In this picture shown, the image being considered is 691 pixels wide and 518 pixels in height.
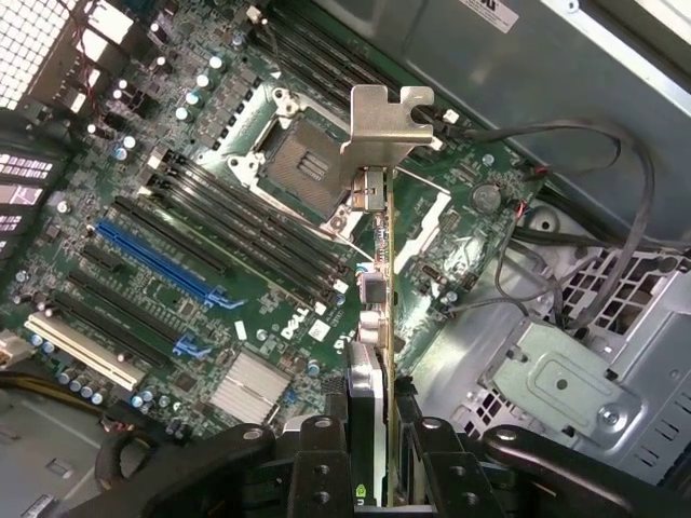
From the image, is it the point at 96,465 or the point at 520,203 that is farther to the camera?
the point at 520,203

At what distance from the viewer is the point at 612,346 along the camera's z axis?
0.805ft

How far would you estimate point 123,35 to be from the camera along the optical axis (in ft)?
0.851

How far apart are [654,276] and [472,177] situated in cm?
12.8

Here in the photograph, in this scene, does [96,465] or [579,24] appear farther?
[96,465]

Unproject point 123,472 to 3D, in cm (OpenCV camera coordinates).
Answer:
(-14.1, 13.3, 26.8)

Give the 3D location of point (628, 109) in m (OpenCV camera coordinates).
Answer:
(0.125, -0.068, 0.185)

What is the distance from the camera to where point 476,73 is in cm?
24.6

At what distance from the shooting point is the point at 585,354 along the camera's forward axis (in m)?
0.236

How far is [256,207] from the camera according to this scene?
29.3cm

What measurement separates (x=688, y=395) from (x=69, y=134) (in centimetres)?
42.3

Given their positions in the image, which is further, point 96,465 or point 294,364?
point 294,364

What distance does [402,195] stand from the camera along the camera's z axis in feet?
0.998

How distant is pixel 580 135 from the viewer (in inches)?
9.17

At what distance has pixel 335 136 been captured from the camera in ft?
0.970

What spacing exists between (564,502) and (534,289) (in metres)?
0.261

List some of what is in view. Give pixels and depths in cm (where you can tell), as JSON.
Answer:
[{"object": "gpu", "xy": [383, 271]}, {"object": "CPU socket", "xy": [299, 162], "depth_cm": 29.6}]

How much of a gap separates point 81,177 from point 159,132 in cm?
6.4
